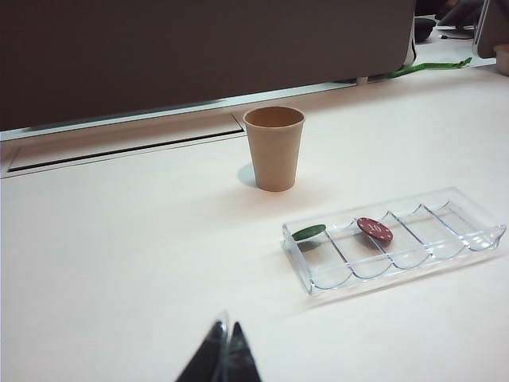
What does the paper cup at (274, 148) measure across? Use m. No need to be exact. Edge to edge, the paper cup at (274, 148) spans 0.06m.
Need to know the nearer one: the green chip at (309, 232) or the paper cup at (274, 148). Depth-wise, of the green chip at (309, 232) and the paper cup at (274, 148), the nearer is the green chip.
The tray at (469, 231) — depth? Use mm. From the lens, the tray at (469, 231) is about 379mm away.
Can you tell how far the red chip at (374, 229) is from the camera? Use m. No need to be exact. Along the camera's viewing axis, the red chip at (374, 229) is 0.37m out.
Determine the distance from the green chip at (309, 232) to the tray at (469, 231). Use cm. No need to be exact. distance from the green chip at (309, 232) to the tray at (469, 231) is roughly 17cm
